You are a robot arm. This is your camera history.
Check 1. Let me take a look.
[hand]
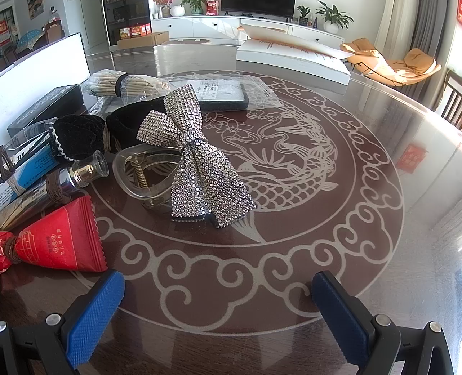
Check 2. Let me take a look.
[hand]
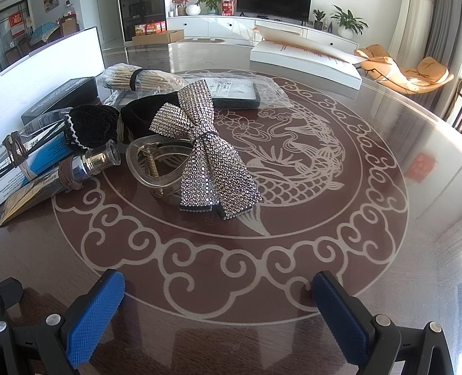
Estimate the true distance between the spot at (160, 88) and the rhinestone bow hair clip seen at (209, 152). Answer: 5 in.
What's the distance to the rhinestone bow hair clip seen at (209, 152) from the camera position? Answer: 4 in.
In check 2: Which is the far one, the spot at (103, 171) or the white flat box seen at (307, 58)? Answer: The white flat box seen at (307, 58).
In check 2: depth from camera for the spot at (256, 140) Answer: 8 in.
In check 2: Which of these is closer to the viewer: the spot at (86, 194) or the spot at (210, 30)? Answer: The spot at (86, 194).
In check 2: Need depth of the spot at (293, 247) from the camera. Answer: 5 in.
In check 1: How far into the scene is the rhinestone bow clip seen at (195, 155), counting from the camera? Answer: 4 in.
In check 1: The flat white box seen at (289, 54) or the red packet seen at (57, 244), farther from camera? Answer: The flat white box.
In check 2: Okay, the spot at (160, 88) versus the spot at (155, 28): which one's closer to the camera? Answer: The spot at (160, 88).
